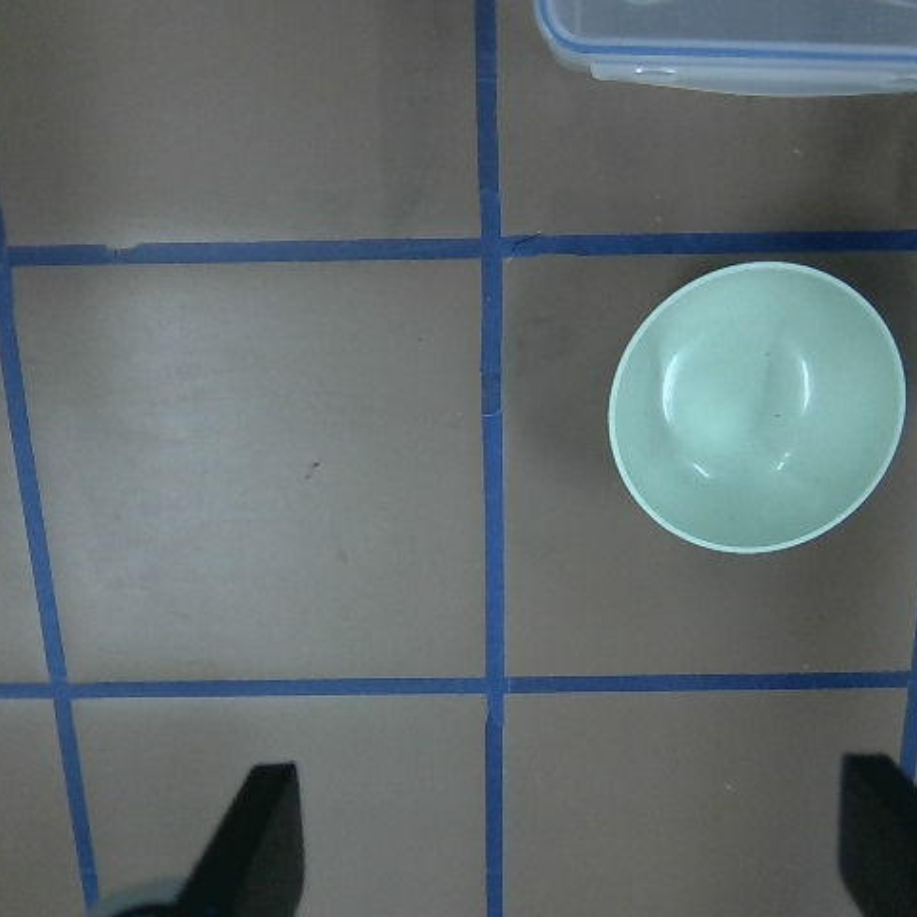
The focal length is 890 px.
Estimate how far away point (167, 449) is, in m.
0.47
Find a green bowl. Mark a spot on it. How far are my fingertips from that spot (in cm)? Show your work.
Where the fingertips would meet: at (564, 778), depth ≈ 16.0 cm
Green bowl: at (759, 392), depth ≈ 45.4 cm
Ahead = object depth - fingertip depth = 45.4 - 16.0 = 29.4 cm
Right of the fingertips ≈ 12.1 cm
Down from the fingertips ≈ -9.1 cm
Straight-line distance = √(ahead² + right² + down²) = √(29.4² + 12.1² + (-9.1)²) = 33.1 cm
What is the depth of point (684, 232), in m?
0.44
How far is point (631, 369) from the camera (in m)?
0.42
